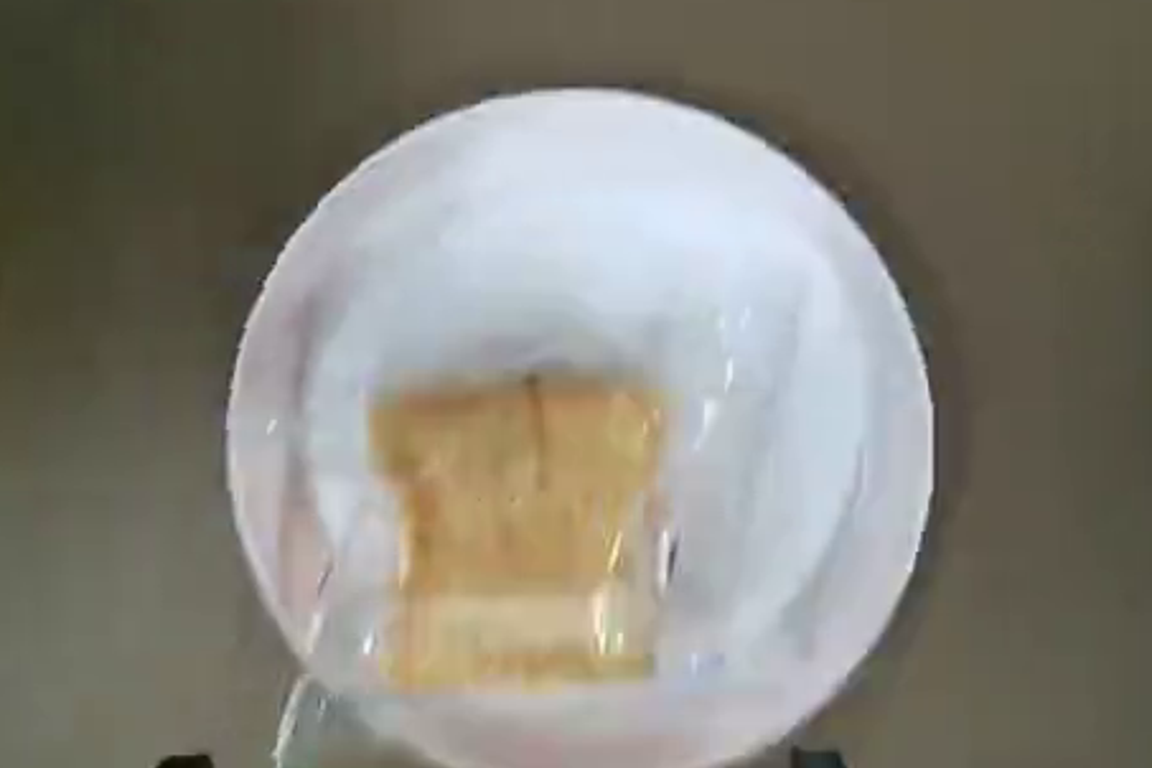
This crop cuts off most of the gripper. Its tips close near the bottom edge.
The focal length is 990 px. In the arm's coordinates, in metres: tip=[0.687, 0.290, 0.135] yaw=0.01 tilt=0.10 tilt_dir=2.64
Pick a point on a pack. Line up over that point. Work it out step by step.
Pack: at (509, 522)
Going straight down, the gripper lands at: (574, 580)
Offset right in the picture ≈ -0.018 m
Offset up in the picture ≈ 0.016 m
Picture right, in the arm's axes = (cos(yaw), sin(yaw)) = (cos(0.01), sin(0.01)) = (1.000, 0.010)
Picture up, in the arm's axes = (-sin(yaw), cos(yaw)) = (-0.010, 1.000)
Move = offset right × picture right + offset up × picture up = -0.018 × (1.000, 0.010) + 0.016 × (-0.010, 1.000) = (-0.018, 0.016) m
New position = tip + move = (0.687, 0.290) + (-0.018, 0.016) = (0.669, 0.306) m
Distance to move = √((-0.018)² + 0.016²) = 0.024 m
Lined up to begin with (within 0.02 m)? 0.024 ≥ 0.02, so no
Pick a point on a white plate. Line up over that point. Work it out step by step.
White plate: at (817, 308)
Going straight down, the gripper lands at: (574, 580)
Offset right in the picture ≈ 0.066 m
Offset up in the picture ≈ 0.074 m
Picture right, in the arm's axes = (cos(yaw), sin(yaw)) = (cos(0.01), sin(0.01)) = (1.000, 0.010)
Picture up, in the arm's axes = (-sin(yaw), cos(yaw)) = (-0.010, 1.000)
Move = offset right × picture right + offset up × picture up = 0.066 × (1.000, 0.010) + 0.074 × (-0.010, 1.000) = (0.065, 0.075) m
New position = tip + move = (0.687, 0.290) + (0.065, 0.075) = (0.752, 0.365) m
Distance to move = √(0.065² + 0.075²) = 0.099 m
Lined up to begin with (within 0.02 m)? 0.099 ≥ 0.02, so no
